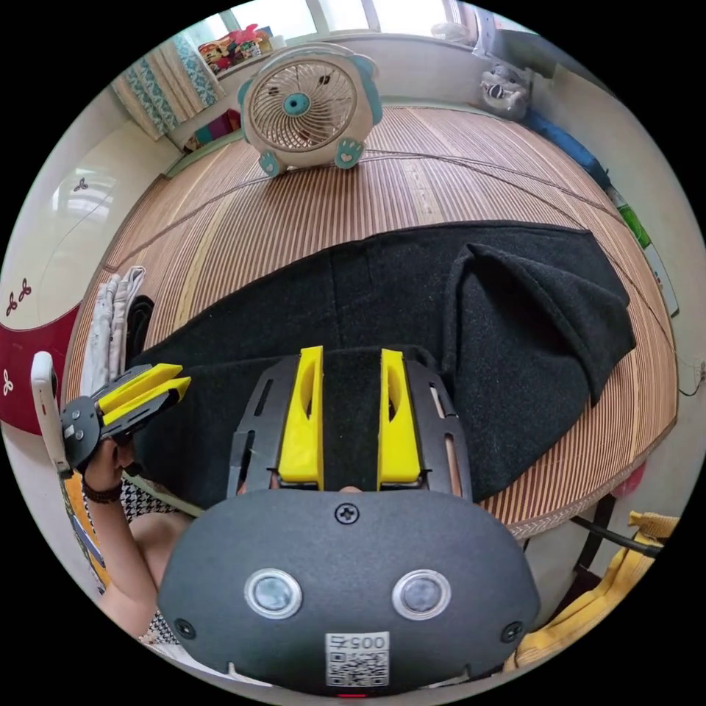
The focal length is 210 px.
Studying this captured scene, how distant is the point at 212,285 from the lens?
0.292 m

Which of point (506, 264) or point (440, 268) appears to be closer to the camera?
point (506, 264)

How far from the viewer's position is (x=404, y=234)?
0.871ft

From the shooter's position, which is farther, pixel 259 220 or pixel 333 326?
pixel 259 220

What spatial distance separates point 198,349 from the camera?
0.838 feet

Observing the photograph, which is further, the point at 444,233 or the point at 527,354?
the point at 444,233

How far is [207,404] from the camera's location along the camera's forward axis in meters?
0.233

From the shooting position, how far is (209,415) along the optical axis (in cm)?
23.2

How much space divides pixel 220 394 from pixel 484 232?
446 millimetres

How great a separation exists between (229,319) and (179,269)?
251mm

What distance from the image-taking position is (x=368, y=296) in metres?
0.245

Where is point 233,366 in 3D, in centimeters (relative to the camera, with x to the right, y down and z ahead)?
(-15.8, 1.2, 23.7)

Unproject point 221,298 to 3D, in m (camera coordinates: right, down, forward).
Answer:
(-0.209, -0.090, 0.273)

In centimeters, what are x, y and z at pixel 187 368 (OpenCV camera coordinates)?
(-25.6, 1.7, 25.0)

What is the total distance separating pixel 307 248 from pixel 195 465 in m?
0.373

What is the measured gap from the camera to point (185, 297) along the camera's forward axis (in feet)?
0.972

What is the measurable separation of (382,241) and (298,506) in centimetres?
30.7

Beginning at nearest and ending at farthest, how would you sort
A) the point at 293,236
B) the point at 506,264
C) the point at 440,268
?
the point at 506,264 → the point at 440,268 → the point at 293,236

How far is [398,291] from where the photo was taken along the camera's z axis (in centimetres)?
24.2

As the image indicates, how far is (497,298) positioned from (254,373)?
309mm

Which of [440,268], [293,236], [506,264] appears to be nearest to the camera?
[506,264]

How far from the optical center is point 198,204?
407 mm

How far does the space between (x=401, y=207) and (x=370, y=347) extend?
0.248 m
